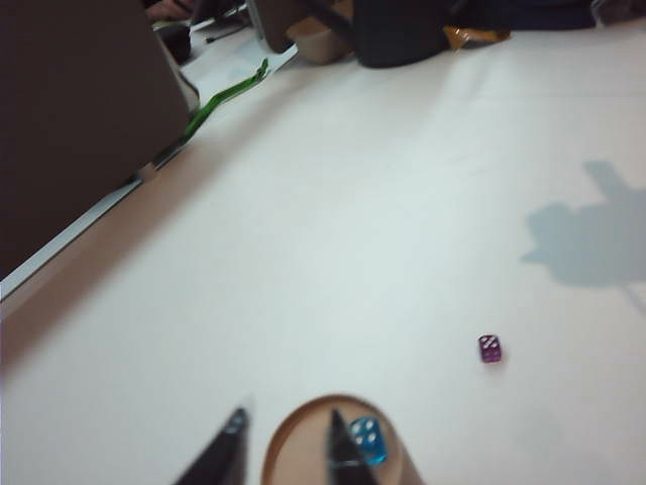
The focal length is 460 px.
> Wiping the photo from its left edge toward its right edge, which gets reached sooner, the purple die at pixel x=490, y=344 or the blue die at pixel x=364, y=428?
the blue die
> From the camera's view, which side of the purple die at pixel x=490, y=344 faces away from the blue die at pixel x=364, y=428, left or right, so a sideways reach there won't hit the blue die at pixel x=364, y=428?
right
